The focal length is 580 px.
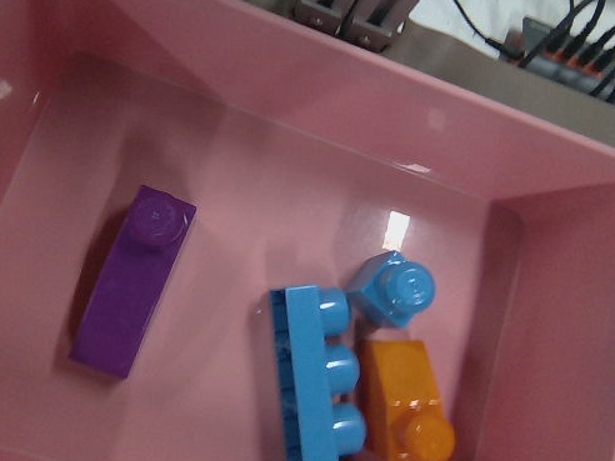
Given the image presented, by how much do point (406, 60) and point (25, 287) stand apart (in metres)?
0.27

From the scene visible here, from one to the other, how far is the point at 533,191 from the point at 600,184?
44 mm

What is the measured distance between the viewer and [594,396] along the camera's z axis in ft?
0.94

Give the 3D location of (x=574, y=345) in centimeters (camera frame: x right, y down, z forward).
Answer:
(14.0, 6.0, 31.2)

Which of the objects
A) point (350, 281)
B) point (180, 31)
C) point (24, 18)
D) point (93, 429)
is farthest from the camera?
point (350, 281)

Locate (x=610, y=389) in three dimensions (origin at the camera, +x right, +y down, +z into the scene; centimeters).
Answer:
(14.3, 7.5, 28.0)

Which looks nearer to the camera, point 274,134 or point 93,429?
point 93,429

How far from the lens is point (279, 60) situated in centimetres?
29.5

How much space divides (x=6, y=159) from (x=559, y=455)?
0.32 metres

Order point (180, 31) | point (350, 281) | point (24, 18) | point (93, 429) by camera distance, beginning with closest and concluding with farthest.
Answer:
point (24, 18), point (180, 31), point (93, 429), point (350, 281)

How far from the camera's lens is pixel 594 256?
0.32 meters

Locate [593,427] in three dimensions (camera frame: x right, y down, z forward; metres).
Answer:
(0.136, 0.094, 0.283)

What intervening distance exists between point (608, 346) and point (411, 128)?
14.9 centimetres

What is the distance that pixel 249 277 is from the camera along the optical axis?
343mm

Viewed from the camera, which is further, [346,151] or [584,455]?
[346,151]

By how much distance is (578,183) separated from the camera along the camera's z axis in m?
0.34

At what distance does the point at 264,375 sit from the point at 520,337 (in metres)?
0.16

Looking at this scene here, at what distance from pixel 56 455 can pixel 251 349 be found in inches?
4.60

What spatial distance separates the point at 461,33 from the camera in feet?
1.70

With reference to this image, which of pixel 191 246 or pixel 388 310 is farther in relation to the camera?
pixel 191 246

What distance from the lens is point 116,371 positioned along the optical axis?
11.54 inches

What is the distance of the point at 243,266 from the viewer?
34.3 cm

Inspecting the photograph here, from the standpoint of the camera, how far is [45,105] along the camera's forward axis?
328mm
